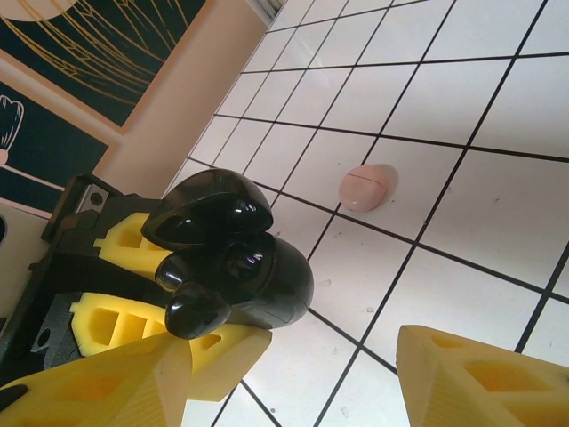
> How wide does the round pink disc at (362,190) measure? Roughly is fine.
5 cm.
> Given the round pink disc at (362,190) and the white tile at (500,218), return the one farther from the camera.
The round pink disc.
